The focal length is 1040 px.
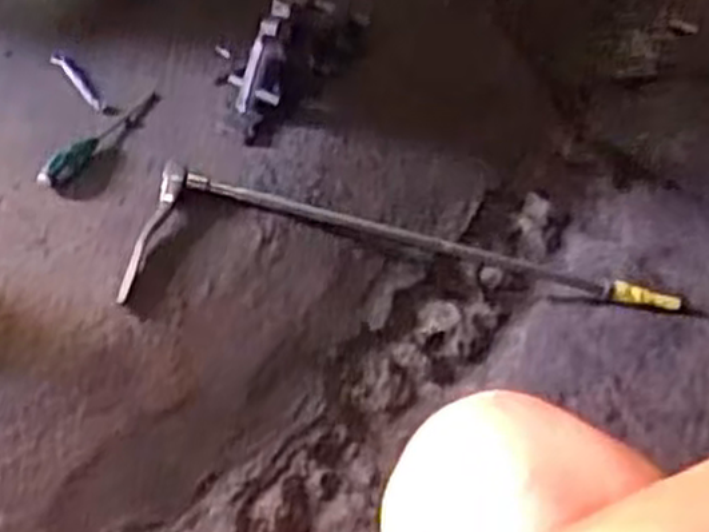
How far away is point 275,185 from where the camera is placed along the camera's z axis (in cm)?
128.7

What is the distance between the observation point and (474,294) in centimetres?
128.0

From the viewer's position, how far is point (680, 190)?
1.503 metres

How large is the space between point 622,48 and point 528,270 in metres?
0.624

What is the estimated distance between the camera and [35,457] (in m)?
0.964

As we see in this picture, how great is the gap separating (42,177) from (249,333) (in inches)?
11.79

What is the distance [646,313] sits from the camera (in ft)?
4.216

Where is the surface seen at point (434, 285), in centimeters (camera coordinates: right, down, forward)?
(8.5, 1.9, 126.9)

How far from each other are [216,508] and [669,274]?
2.214ft

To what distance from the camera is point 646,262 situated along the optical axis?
4.632 ft

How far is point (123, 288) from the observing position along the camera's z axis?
109.9 cm

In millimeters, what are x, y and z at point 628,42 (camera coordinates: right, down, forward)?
(422, -362, 1778)

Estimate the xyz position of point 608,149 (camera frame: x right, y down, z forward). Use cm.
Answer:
(34.2, -17.0, 157.6)

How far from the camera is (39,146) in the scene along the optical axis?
1.252 meters

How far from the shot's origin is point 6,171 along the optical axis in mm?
1200
